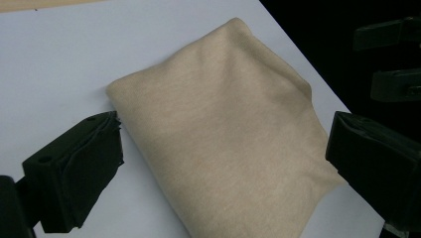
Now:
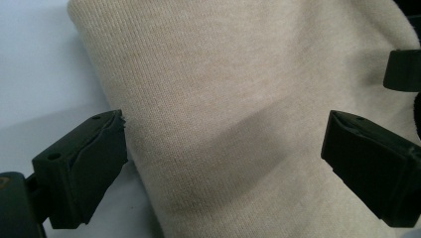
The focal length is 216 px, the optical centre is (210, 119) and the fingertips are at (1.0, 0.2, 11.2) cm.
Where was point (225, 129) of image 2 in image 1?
[183, 134]
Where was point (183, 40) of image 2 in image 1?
[159, 96]
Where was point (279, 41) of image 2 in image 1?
[212, 85]
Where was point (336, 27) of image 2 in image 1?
[245, 71]
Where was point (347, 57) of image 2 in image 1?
[254, 86]
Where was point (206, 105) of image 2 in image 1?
[172, 124]
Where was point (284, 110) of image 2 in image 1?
[217, 121]
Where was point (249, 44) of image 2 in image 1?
[194, 91]
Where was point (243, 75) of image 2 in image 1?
[191, 107]
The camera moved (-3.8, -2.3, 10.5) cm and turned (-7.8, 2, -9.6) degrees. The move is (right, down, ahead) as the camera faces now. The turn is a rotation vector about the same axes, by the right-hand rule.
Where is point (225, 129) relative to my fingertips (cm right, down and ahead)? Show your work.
In image 1: (183, 134)
Lens distortion: small
Without the rotation = (183, 134) rotated by (7.8, -2, 9.6) degrees = (176, 99)
Parallax in x = 176 - 225 = -49 px
Pixels from centre = 176 - 210 = -34 px
Depth = (focal length * move right - pixels from centre * move ahead) / parallax = (216 * (-3.8) - (-34) * 10.5) / (-49) = (-820.8 - (-357)) / (-49) = -463.8 / (-49) = 9.5 cm
Right of the camera = (x - centre x) * depth / focal length = (225 - 210) * 9.5 / 216 = 0.7 cm
Down from the camera = (y - centre y) * depth / focal length = (129 - 119) * 9.5 / 216 = 0.4 cm
From the fingertips = (right, down, depth) - fingertips = (0.7, 0.4, 9.5) - (1.0, 0.2, 11.2) = (-0.3, 0.2, -1.7) cm
If I closed now, would that point be between the fingertips? yes
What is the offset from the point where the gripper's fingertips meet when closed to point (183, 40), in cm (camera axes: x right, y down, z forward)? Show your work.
In image 1: (159, 96)
Lens distortion: small
Without the rotation = (159, 96) rotated by (7.8, -2, 9.6) degrees = (157, 56)
Parallax in x = 157 - 183 = -26 px
Pixels from centre = 157 - 210 = -53 px
Depth = (focal length * move right - pixels from centre * move ahead) / parallax = (216 * (-3.8) - (-53) * 10.5) / (-26) = (-820.8 - (-556.5)) / (-26) = -264.3 / (-26) = 10.2 cm
Right of the camera = (x - centre x) * depth / focal length = (183 - 210) * 10.2 / 216 = -1.3 cm
Down from the camera = (y - centre y) * depth / focal length = (40 - 119) * 10.2 / 216 = -3.7 cm
From the fingertips = (right, down, depth) - fingertips = (-1.3, -3.7, 10.2) - (1.0, 0.2, 11.2) = (-2.3, -3.9, -1.0) cm
If I closed now, would that point be between the fingertips? no
